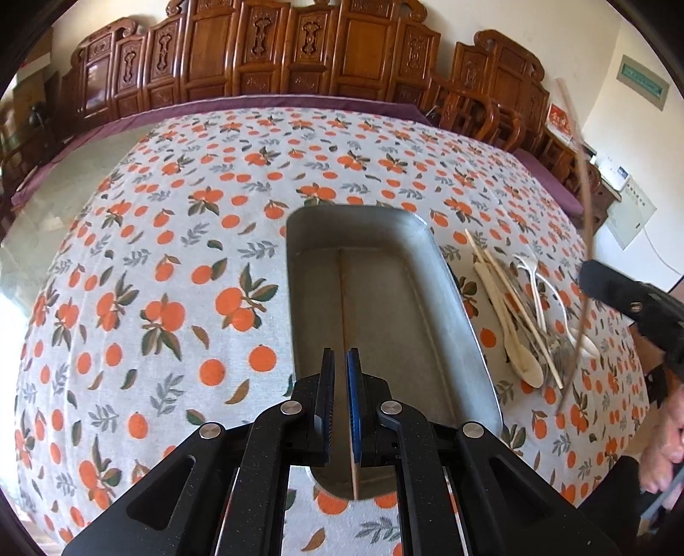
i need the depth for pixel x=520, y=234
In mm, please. 349 mm from the camera.
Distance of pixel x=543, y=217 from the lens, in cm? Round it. That's 41 cm.
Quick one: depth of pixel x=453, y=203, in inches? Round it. Around 14 in.
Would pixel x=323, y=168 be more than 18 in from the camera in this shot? No.
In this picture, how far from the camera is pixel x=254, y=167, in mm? It's about 327 mm away.
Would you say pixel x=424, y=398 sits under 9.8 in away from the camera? Yes.
